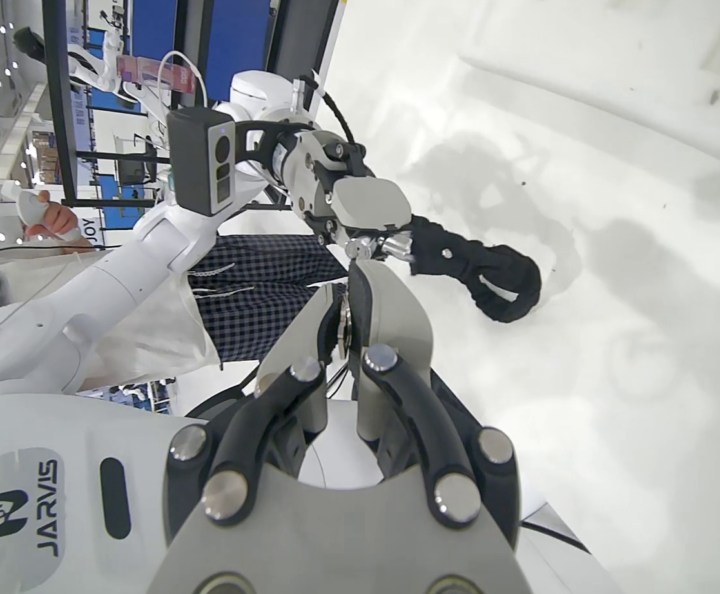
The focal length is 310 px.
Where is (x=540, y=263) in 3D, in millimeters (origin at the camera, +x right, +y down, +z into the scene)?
(213, -40, 356)

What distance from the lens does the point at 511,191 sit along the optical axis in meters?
0.366

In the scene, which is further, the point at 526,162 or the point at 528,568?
the point at 528,568

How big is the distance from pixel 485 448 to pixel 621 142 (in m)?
0.362

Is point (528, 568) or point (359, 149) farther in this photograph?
point (528, 568)

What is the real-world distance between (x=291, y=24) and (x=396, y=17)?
30.76 inches

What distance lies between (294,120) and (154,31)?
1.757 meters

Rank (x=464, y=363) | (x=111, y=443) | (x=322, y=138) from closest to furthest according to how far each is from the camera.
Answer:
(x=322, y=138), (x=111, y=443), (x=464, y=363)

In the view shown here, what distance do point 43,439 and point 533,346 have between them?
501 mm

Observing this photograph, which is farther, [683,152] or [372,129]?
[372,129]

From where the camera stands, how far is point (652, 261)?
27.8cm

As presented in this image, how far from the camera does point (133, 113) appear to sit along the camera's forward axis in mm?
3330

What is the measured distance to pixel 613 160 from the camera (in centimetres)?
28.6

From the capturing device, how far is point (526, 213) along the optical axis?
0.358 metres

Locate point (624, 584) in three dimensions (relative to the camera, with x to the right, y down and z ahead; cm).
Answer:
(30.7, 33.5, 32.8)

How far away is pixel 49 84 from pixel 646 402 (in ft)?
3.900

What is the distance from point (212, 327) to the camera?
2.355 feet

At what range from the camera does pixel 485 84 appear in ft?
1.191

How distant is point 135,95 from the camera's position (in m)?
1.984

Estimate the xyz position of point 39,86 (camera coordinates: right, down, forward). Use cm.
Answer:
(-419.0, -273.4, 341.9)

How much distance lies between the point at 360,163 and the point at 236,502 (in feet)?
0.732

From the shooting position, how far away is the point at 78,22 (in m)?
2.716

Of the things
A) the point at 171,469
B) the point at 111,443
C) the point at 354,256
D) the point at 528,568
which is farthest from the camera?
the point at 528,568
